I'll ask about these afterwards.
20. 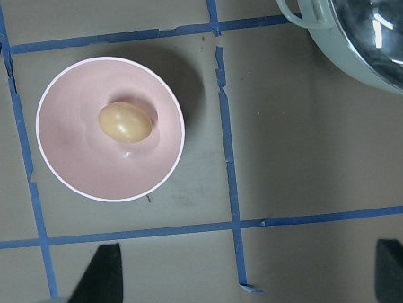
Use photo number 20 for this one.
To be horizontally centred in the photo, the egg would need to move right.
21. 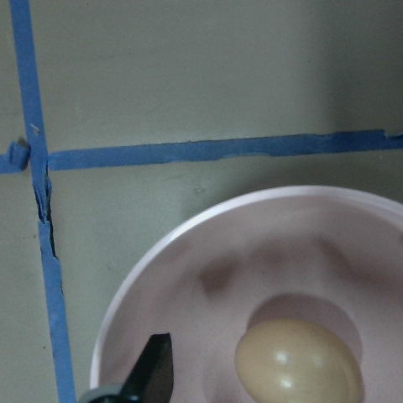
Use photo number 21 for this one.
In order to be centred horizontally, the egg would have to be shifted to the left.
